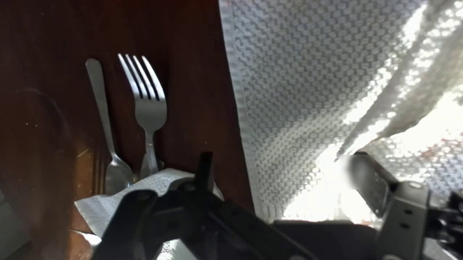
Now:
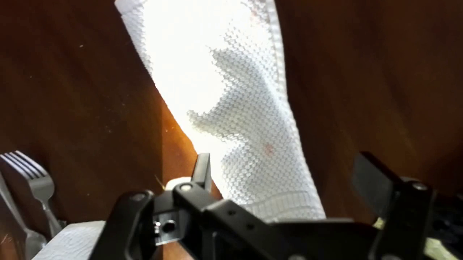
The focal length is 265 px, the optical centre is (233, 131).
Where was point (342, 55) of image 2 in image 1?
out of view
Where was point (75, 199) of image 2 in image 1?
[187, 143]
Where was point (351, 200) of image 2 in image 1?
out of view
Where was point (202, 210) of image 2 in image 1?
on the gripper
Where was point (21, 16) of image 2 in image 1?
out of view
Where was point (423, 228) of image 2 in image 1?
on the gripper
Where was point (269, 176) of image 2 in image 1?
out of view
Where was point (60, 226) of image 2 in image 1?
[157, 167]
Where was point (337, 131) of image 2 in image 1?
out of view
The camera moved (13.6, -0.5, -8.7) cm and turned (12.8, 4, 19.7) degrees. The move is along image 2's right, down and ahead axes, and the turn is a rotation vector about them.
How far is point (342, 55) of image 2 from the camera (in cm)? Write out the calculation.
Match in image 1: out of view, so can't triangulate
Depth ≈ 23.6 cm
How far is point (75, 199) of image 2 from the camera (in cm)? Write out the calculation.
Match in image 1: (187, 143)
Lens distortion: small
Without the rotation = (187, 143) rotated by (-12.8, -4, -19.7) degrees = (183, 223)
Shift in x = 183 - 75 = 108 px
Pixels from centre = 183 - 233 = -50 px
Depth = (focal length · move right - pixels from centre · move ahead) / shift = (265 · 13.6 - (-50) · (-8.7)) / 108 = (3604 - 435) / 108 = 3169 / 108 = 29.3 cm
